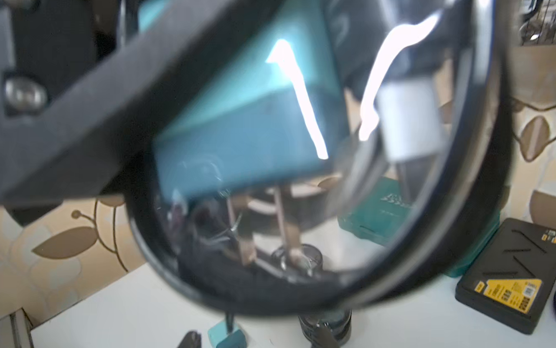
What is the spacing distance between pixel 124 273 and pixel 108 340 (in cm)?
23.3

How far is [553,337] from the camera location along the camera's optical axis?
387 millimetres

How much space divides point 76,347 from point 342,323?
42.3 cm

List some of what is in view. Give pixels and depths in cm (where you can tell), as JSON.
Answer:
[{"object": "loose teal adapter", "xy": [229, 343], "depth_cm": 37.8}, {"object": "white cable plug", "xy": [407, 123]}]

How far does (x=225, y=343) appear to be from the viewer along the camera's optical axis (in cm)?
37.6

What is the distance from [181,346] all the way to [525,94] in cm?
65.9

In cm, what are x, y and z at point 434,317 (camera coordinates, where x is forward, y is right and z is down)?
(42.4, 22.4, 19.4)

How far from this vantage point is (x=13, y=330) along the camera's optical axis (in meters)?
0.452

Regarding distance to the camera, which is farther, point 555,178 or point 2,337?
point 555,178

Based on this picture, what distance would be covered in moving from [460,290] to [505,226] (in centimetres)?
20.1

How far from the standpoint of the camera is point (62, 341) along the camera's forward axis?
1.407 feet

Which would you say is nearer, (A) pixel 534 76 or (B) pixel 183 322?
(B) pixel 183 322

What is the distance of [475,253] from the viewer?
0.503 meters

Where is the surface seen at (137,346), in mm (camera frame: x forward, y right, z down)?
(408, -219, 252)

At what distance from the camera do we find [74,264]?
21.77 inches

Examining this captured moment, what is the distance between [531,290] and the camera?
0.425m

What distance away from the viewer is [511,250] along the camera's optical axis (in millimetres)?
502
